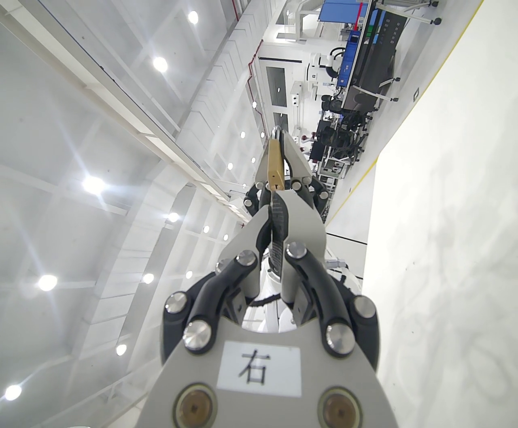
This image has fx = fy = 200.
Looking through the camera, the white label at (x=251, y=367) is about 5.2 centimeters away.
